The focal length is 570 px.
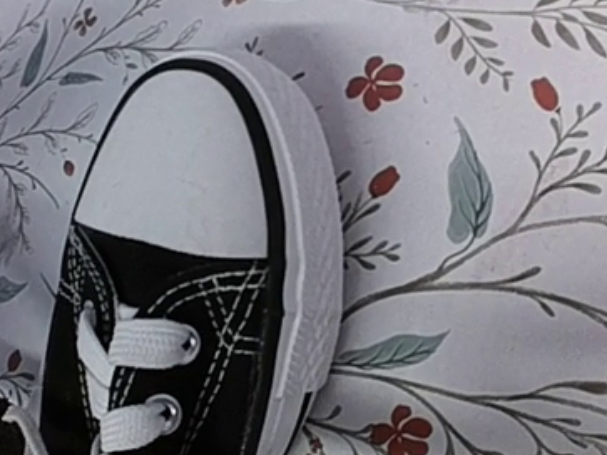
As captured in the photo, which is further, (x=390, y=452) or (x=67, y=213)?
(x=67, y=213)

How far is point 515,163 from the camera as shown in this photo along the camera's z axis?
0.137 metres

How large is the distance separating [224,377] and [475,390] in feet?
0.199

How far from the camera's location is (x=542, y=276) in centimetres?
12.9

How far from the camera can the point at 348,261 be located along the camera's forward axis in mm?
154

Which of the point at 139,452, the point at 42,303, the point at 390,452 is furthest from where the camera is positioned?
the point at 42,303

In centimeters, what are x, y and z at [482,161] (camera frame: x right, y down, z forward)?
(4.6, -1.7, 14.1)

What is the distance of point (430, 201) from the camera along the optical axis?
145 mm

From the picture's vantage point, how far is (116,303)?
0.137 m

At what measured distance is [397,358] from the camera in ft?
0.468

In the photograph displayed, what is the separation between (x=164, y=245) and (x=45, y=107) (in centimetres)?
14.4

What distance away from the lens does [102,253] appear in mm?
142

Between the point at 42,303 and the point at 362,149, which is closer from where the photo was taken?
the point at 362,149

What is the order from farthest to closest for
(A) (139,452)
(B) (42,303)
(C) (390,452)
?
1. (B) (42,303)
2. (C) (390,452)
3. (A) (139,452)

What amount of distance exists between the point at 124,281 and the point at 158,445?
41 mm

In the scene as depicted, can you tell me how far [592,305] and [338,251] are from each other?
64 mm

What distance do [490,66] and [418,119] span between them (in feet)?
0.081

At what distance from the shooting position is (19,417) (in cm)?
15.6

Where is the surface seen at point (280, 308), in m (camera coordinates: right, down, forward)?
(-0.005, 0.018, 0.126)

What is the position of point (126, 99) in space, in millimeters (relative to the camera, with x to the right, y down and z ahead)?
(-49, -35, 150)

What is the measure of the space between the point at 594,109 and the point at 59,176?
194 millimetres

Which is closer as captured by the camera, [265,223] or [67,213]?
[265,223]

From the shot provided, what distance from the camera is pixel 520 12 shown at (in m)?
0.141
